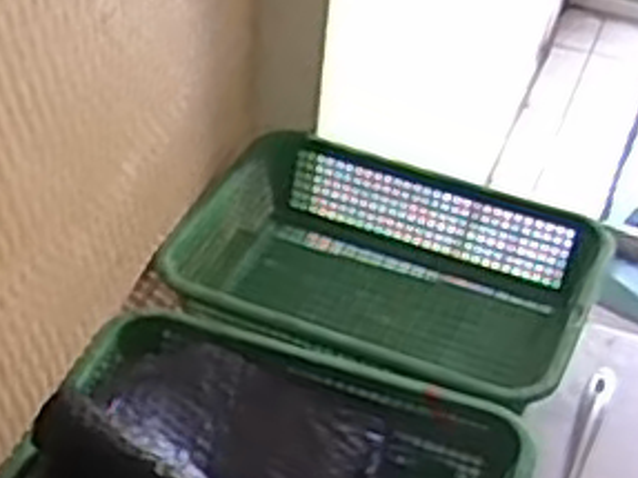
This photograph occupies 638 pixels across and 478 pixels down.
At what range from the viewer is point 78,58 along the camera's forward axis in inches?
33.35

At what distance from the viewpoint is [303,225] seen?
1.238 meters

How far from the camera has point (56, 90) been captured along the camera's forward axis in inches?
32.78

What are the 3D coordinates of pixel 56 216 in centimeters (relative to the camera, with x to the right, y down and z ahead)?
(-18.4, -1.5, 87.9)

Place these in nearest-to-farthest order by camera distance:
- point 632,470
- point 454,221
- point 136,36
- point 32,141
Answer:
point 32,141, point 136,36, point 632,470, point 454,221

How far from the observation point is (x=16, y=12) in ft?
2.479

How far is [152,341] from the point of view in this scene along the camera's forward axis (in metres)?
0.991

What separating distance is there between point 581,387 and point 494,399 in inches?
7.07

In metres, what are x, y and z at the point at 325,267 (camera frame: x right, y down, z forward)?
(0.006, 0.028, 1.220)

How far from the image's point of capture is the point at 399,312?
46.01 inches

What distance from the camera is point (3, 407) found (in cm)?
86.4

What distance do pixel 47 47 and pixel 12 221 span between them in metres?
0.113

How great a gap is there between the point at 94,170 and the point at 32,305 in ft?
0.375

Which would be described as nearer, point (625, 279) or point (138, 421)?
point (138, 421)

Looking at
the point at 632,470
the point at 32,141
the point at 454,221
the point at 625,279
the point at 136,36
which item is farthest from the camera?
the point at 625,279

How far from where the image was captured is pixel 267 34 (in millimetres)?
1301

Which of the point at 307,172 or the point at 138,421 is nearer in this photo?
the point at 138,421

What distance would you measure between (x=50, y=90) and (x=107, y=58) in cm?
7.5

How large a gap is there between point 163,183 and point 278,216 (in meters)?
0.220

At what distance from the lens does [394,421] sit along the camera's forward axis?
99.6cm

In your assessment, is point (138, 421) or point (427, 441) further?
point (427, 441)

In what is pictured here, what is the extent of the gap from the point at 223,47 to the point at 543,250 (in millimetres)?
351

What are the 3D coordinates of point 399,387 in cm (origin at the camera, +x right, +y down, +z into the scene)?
(6.3, 11.7, 98.0)
